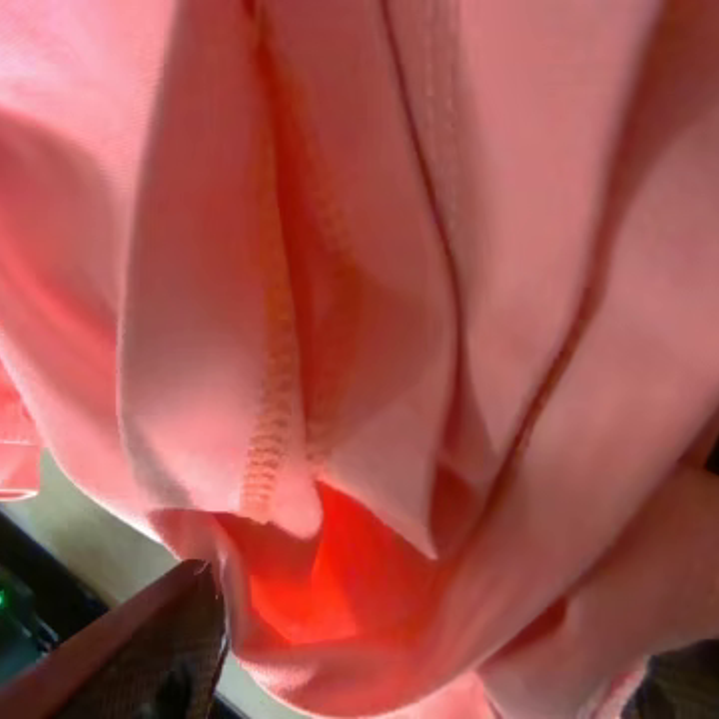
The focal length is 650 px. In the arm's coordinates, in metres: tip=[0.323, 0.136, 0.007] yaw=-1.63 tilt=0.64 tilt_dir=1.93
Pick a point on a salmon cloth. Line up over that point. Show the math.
Salmon cloth: pixel (350, 256)
Where the gripper would land: (412, 595)
Error right in the picture ≈ -0.012 m
Error up in the picture ≈ 0.050 m
Picture right, in the arm's axes = (cos(yaw), sin(yaw)) = (cos(-1.63), sin(-1.63)) = (-0.059, -0.998)
Picture up, in the arm's axes = (-sin(yaw), cos(yaw)) = (0.998, -0.059)
Move = error right · picture right + error up · picture up = -0.012 · (-0.059, -0.998) + 0.050 · (0.998, -0.059) = (0.051, 0.009) m
Target = tip + move = (0.323, 0.136) + (0.051, 0.009) = (0.374, 0.145) m
Distance to move = √(0.051² + 0.009²) = 0.052 m
Lined up already (within 0.02 m)? 0.052 ≥ 0.02, so no
